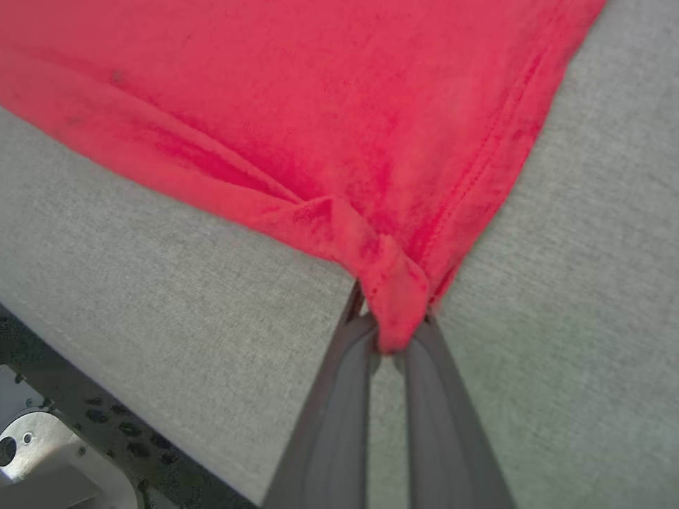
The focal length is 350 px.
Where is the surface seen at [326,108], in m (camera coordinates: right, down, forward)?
(-0.005, -0.059, 0.142)

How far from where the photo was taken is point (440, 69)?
5.17 inches

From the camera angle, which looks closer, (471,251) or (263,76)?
(471,251)

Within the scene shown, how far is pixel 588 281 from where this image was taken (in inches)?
4.47

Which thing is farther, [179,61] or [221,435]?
[179,61]

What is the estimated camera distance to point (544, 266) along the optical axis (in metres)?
0.12

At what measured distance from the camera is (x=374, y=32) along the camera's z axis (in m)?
0.14

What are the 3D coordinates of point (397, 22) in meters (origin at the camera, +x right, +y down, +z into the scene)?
(0.023, -0.095, 0.138)

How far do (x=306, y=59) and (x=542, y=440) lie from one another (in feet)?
0.55

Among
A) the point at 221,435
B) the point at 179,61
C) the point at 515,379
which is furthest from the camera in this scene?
the point at 179,61

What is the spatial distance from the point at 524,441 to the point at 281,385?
0.09 metres

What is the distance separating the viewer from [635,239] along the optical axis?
113 mm

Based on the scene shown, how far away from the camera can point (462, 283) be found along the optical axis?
12.2 cm

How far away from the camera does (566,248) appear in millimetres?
117

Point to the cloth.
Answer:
(284, 85)

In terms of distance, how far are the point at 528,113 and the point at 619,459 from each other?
12.5 cm

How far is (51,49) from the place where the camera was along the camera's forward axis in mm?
176

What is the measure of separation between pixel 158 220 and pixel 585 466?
0.19 meters
